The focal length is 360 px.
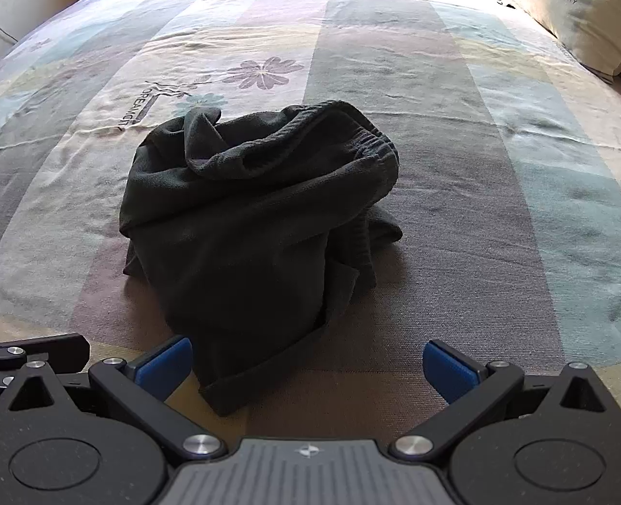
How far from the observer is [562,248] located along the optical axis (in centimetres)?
28.8

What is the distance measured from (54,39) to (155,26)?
468mm

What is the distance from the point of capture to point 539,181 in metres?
0.336

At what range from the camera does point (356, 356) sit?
9.59 inches

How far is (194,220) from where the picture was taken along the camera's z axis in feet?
0.730

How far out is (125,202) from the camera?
0.250 m

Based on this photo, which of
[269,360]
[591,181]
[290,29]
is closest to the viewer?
[269,360]

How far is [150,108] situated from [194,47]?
19.5cm

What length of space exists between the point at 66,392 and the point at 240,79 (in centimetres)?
48.8

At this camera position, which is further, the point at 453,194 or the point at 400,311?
the point at 453,194

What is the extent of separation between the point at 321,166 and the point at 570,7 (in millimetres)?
808

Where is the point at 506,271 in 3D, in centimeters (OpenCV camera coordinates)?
(16.9, 1.6, 27.8)

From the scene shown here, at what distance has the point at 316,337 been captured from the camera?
0.222 meters

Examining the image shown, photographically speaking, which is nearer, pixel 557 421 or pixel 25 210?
pixel 557 421

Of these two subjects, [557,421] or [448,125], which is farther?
[448,125]

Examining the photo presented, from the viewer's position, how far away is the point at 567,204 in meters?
0.317

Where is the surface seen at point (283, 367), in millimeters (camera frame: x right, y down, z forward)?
(-17, 72, 220)

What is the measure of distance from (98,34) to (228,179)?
2.805 ft

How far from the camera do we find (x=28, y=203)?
0.345 metres

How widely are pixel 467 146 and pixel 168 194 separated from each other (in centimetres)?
31.4

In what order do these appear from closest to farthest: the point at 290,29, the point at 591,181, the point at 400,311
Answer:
the point at 400,311
the point at 591,181
the point at 290,29

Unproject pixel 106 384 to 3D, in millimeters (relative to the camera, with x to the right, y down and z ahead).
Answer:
(-49, 31, 72)

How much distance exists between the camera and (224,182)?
21.5cm
